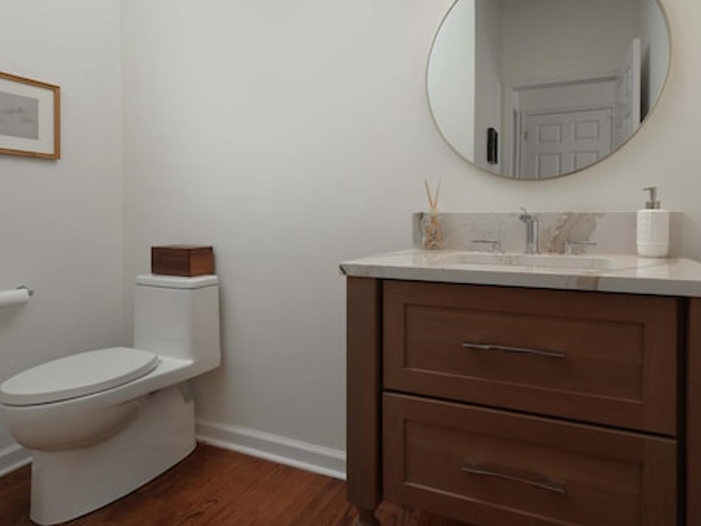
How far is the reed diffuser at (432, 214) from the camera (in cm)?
147.7
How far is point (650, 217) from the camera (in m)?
1.18
